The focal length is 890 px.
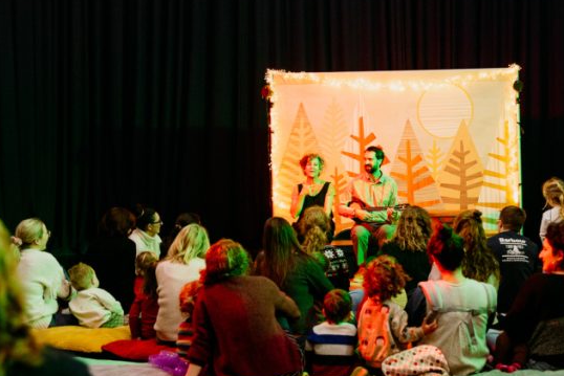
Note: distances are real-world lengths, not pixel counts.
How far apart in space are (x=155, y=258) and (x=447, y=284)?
2.43 metres

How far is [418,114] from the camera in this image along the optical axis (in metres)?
9.09

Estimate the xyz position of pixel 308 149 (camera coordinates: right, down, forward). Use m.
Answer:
(0.28, -0.40, 9.27)

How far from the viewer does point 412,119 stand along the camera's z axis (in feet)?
29.9

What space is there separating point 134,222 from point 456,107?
11.5 ft

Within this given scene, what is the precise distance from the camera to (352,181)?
791 centimetres

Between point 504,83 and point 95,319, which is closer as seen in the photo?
point 95,319

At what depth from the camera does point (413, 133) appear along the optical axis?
358 inches

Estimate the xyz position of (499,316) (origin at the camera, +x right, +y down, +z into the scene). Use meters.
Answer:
(1.50, 0.89, 6.11)

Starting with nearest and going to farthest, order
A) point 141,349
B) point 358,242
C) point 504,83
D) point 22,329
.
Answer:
point 22,329
point 141,349
point 358,242
point 504,83

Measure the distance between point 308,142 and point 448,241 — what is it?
479 centimetres

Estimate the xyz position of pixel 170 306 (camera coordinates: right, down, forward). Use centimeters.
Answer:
(-67, 71, 557)

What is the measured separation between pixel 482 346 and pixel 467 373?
17 cm

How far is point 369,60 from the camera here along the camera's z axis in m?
10.6

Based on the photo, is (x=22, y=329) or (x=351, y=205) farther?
(x=351, y=205)

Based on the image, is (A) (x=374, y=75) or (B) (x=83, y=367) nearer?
(B) (x=83, y=367)

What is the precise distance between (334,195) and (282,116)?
3.32 ft

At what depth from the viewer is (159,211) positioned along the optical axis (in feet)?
36.2

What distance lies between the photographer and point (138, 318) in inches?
232

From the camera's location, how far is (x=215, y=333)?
485 cm

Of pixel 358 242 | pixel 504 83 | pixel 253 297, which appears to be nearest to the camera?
pixel 253 297

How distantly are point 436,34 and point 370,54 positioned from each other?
0.83 m

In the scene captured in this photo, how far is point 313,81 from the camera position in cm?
929
